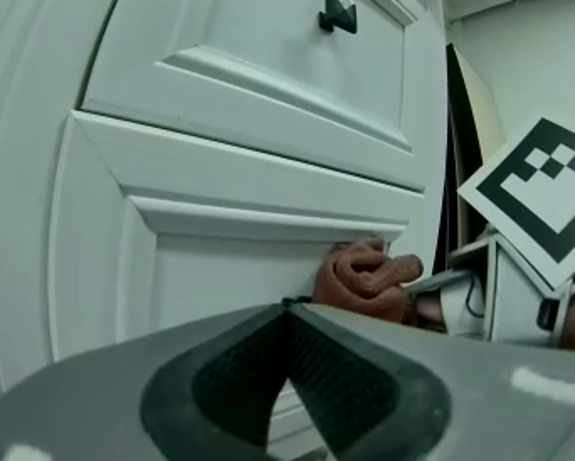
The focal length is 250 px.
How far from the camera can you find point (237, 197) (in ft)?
0.45

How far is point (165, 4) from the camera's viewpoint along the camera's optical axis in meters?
0.09

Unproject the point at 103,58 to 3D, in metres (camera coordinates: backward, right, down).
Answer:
(-0.086, -0.090, -0.079)

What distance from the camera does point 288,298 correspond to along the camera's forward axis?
0.17 metres

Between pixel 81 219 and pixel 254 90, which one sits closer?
pixel 81 219

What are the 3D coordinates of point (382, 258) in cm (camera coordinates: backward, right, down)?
(-16.9, 6.4, 2.0)

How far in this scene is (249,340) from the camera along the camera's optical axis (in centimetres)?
9.0

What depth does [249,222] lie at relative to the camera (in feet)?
0.47

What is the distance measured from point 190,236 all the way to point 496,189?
152mm

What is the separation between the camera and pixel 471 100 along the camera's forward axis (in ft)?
4.39

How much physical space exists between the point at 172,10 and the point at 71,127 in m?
0.08

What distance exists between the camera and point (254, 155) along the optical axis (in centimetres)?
13.7

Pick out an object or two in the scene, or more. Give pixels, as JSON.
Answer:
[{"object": "cloth", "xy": [358, 275]}]

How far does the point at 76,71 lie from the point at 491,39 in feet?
10.03

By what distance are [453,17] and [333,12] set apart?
3.04m

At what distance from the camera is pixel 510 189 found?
0.301 ft

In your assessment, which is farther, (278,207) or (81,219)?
(278,207)

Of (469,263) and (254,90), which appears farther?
(254,90)
